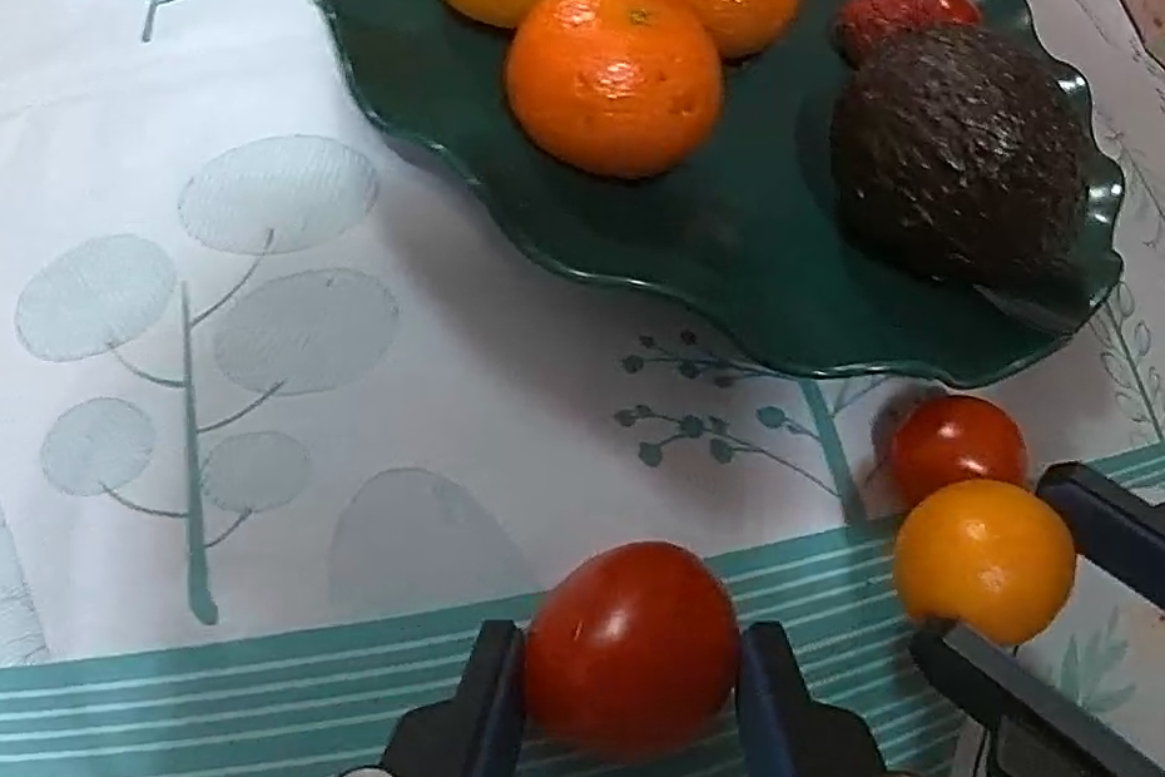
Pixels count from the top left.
Prompt: Ignore everything else; how wide is the tomato seen at x=631, y=651?
a. 0.02 meters
b. 0.03 meters
Response: b

Prompt: Looking at this photo, what's the depth of the green plate seen at x=738, y=256?
a. 0.04 meters
b. 0.08 meters
c. 0.16 meters
d. 0.02 meters
Response: c

Prompt: Depth estimate for the tomato seen at x=631, y=651, please.
a. 0.11 meters
b. 0.22 meters
c. 0.05 meters
d. 0.02 meters
Response: a

